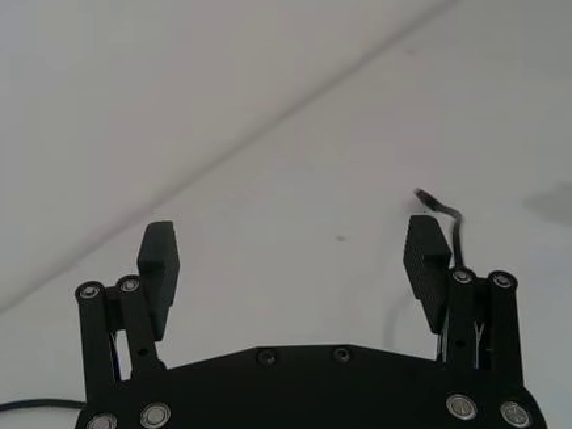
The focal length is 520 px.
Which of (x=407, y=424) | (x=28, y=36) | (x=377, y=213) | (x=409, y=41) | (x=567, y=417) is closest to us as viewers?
(x=407, y=424)

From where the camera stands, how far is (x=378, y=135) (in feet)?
1.817

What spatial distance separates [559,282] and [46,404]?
365mm

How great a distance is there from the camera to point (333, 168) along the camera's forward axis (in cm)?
52.7

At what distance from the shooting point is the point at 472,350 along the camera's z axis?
0.441 ft

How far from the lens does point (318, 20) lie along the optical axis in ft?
1.829

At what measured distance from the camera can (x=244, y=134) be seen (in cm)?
55.0

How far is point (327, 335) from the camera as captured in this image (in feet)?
1.217

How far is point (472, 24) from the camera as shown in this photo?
69.3 centimetres

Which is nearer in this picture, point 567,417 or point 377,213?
point 567,417

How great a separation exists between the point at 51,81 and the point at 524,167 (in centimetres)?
39.1

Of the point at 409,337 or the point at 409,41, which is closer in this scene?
the point at 409,337

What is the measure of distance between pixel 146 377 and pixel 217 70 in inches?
16.13

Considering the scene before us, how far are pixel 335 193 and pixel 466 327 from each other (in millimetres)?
359

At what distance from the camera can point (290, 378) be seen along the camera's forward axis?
0.116m

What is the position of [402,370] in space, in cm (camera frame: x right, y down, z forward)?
(2.6, 3.5, 11.7)

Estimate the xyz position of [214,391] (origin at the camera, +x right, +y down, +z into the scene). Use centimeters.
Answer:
(-1.6, 3.9, 11.3)

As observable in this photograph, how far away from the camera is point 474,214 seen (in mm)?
420

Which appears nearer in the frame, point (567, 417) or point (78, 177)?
point (567, 417)

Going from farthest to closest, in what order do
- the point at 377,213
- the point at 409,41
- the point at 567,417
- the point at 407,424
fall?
1. the point at 409,41
2. the point at 377,213
3. the point at 567,417
4. the point at 407,424

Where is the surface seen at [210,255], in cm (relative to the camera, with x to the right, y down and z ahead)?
(-6.7, 3.6, 45.8)

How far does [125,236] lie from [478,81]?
0.414 m

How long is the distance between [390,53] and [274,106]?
21.2 cm
